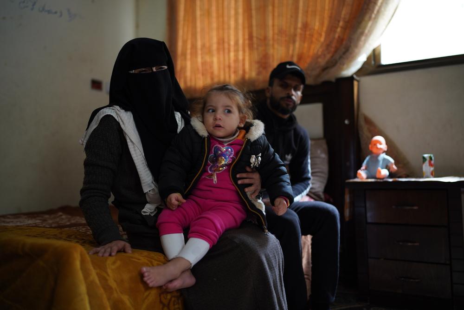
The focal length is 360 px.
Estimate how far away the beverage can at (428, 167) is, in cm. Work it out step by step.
Edges: (428, 153), (428, 177)
True size ≈ 15.3 cm
Apparent size = 177 - 153 = 24 px
Depth = focal length × true size / apparent size = 360 × 15.3 / 24 = 229.5 cm
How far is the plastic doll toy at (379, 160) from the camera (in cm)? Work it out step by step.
Edges: (377, 135), (377, 178)
True size ≈ 28.6 cm
Apparent size = 178 - 135 = 43 px
Depth = focal length × true size / apparent size = 360 × 28.6 / 43 = 239.4 cm
